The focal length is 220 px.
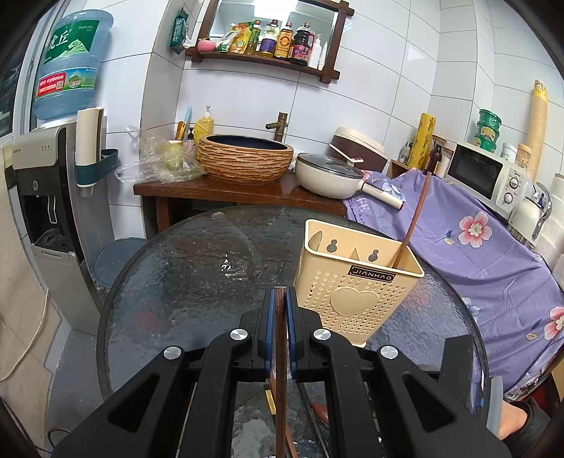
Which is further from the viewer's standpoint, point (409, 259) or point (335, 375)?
point (409, 259)

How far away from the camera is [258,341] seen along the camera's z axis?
7.8 cm

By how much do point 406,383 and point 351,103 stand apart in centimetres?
127.6

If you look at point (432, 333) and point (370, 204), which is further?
point (370, 204)

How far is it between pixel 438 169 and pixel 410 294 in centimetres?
88.6

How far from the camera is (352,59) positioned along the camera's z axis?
838 millimetres

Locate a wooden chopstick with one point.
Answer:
(281,352)

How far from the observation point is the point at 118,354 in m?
0.19

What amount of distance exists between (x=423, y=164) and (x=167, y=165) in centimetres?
129.8

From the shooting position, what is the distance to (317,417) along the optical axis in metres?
0.19

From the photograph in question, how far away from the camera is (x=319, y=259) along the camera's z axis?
206 mm

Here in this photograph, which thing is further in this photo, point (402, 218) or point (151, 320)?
point (402, 218)

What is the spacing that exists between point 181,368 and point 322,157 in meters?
0.91

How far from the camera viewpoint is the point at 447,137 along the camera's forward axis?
901 millimetres

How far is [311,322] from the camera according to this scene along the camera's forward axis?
90 millimetres

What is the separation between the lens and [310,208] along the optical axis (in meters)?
0.70

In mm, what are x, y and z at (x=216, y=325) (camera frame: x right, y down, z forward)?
(-92, 126, 280)

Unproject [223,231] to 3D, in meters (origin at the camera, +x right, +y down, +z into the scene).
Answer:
(-0.135, -0.012, 0.491)
